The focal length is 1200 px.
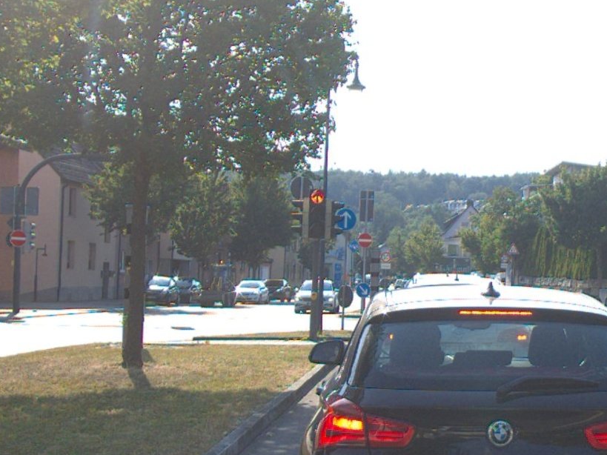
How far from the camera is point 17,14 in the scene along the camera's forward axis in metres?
6.58

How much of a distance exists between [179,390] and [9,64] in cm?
758

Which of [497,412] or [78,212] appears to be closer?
[497,412]

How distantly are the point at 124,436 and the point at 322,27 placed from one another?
7645mm

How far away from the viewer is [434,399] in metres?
4.81

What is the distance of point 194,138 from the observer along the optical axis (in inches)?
673

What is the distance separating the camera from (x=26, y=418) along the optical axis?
12.0 m

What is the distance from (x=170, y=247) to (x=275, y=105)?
6455cm

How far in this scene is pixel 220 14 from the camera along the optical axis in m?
15.5

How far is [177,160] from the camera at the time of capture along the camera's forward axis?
15.8 metres

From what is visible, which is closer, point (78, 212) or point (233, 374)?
point (233, 374)

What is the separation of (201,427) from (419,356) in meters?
5.72

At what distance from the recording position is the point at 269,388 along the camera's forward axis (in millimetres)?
14591

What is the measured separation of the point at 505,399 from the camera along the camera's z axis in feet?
15.9

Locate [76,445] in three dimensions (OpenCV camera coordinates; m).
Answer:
(-1.81, 1.67, 9.82)

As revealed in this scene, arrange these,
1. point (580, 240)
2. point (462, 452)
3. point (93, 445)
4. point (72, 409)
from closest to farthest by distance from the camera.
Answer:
point (462, 452), point (93, 445), point (72, 409), point (580, 240)

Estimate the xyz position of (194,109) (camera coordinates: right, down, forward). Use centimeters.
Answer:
(-137, -143, 1563)

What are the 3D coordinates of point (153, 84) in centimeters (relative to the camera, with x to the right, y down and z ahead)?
(-192, -177, 1591)

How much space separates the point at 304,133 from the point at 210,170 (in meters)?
1.45

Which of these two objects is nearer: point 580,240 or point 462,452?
point 462,452

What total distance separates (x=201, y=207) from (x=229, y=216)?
1.83 meters

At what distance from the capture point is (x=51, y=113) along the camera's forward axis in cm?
1568

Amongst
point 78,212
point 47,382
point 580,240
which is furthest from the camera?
point 78,212
